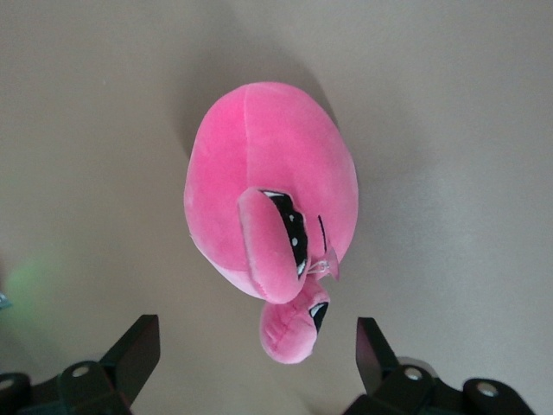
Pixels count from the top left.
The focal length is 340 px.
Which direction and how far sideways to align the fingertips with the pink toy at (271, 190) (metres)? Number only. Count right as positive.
0.006

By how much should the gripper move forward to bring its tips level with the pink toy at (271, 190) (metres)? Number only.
0.026

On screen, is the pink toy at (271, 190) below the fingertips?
no

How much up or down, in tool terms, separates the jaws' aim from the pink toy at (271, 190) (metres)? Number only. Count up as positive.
0.071

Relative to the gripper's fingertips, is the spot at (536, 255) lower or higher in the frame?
higher

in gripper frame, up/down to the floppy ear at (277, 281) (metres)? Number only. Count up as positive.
0.028

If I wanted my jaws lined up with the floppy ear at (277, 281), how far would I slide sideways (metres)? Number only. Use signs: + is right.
0.010

